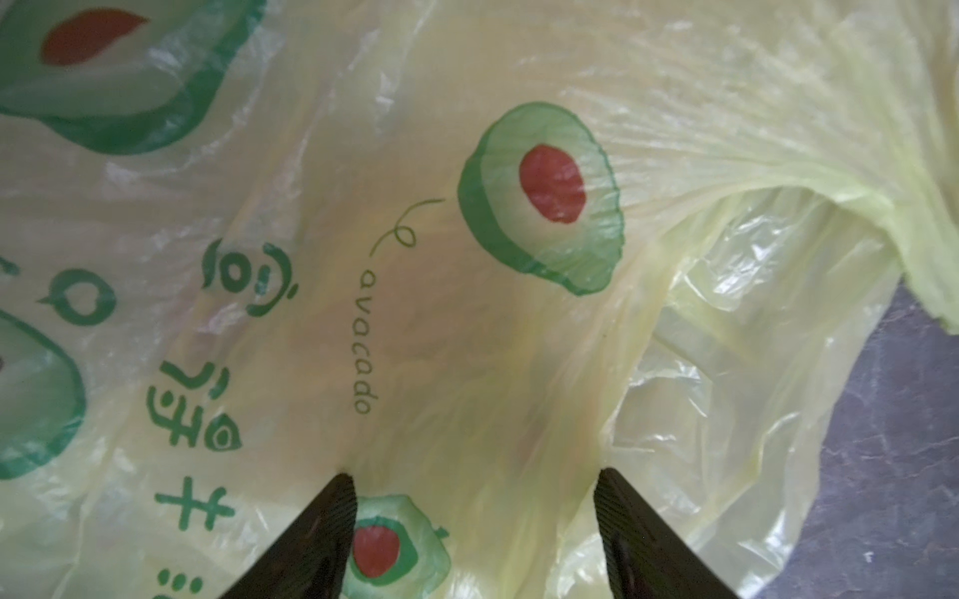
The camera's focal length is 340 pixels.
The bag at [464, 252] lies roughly 6 centimeters from the fingertips.
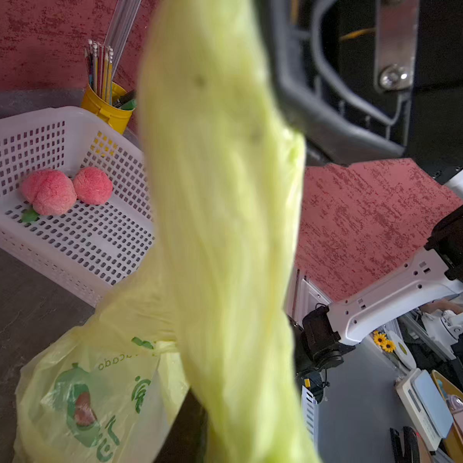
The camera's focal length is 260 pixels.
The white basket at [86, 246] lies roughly 40 centimeters from the fingertips.
